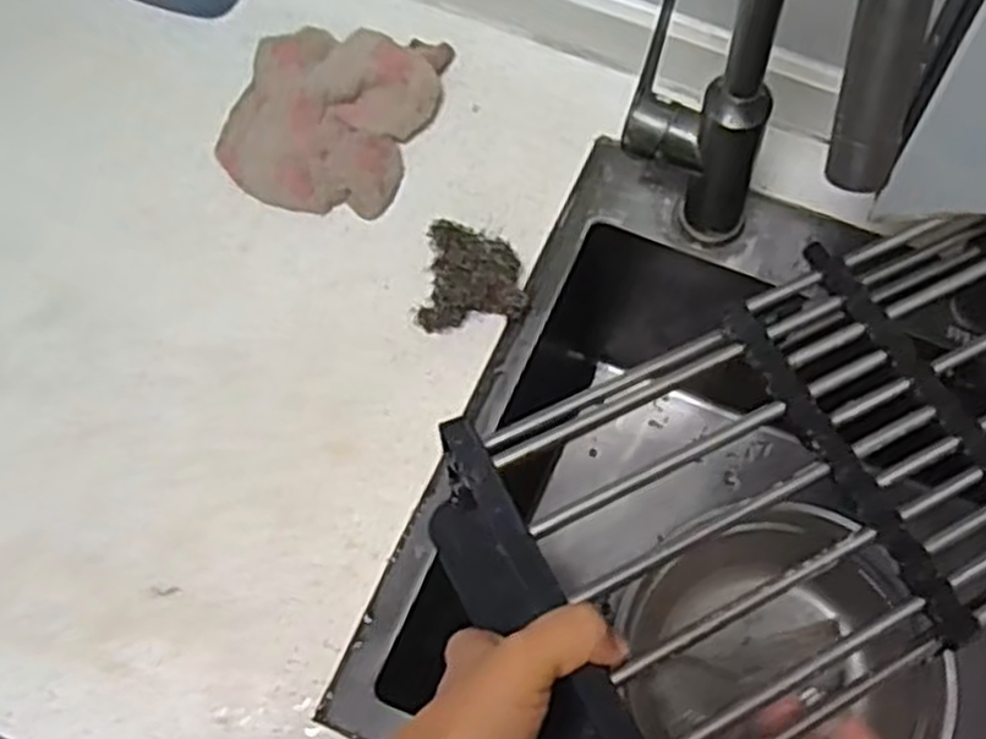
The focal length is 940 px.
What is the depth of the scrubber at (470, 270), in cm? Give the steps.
Edge pixels: (444, 219), (444, 333)
True size ≈ 7.6 cm
Apparent size = 333 − 219 = 114 px
Depth = focal length × true size ÷ apparent size = 940 × 7.6 ÷ 114 = 62.7 cm
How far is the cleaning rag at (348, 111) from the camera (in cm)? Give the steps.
Edge pixels: (223, 124), (432, 123)
True size ≈ 14.6 cm
Apparent size = √((432 − 223)² + (124 − 123)²) = 209 px
Depth = focal length × true size ÷ apparent size = 940 × 14.6 ÷ 209 = 65.7 cm
